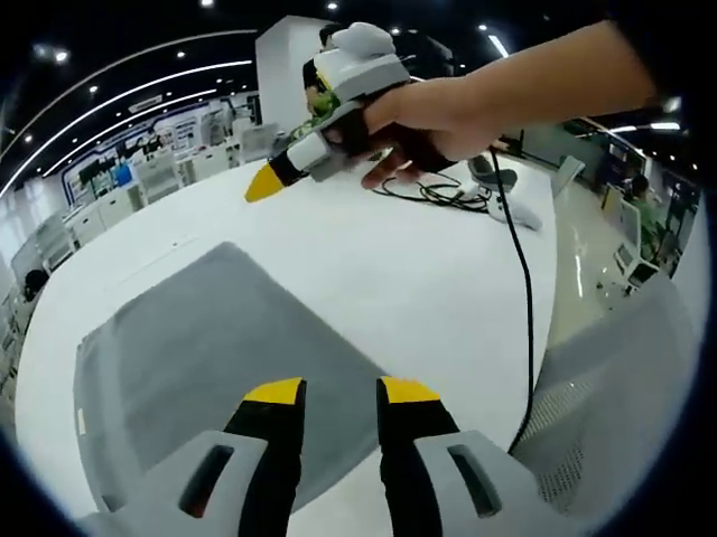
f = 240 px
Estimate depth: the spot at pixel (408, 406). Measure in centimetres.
8.2 centimetres
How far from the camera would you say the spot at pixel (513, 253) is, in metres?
0.341 metres
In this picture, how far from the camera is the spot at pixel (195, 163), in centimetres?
194.0 centimetres
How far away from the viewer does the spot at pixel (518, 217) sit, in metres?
0.411 metres
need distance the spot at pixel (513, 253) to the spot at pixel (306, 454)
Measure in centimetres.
41.1 centimetres
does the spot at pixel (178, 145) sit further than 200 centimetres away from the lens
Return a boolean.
true
